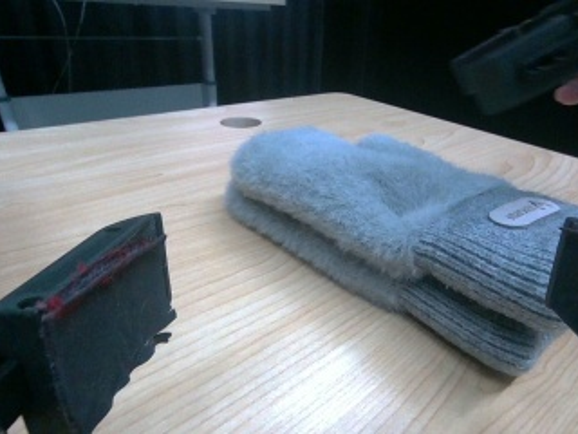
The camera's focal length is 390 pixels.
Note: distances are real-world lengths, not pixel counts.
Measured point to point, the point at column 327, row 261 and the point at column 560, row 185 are 10.6 inches apart.
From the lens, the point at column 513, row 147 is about 17.4 inches away.
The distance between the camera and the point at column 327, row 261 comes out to 8.5 inches.
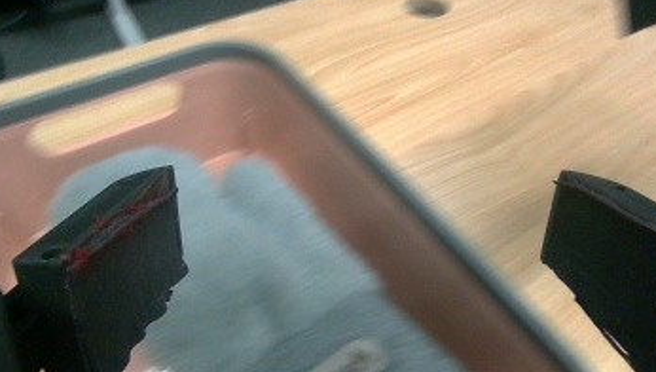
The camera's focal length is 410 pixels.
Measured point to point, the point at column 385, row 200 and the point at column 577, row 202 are 4.6 inches apart.
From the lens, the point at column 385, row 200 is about 7.8 inches away.
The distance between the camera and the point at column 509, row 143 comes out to 13.1 inches.
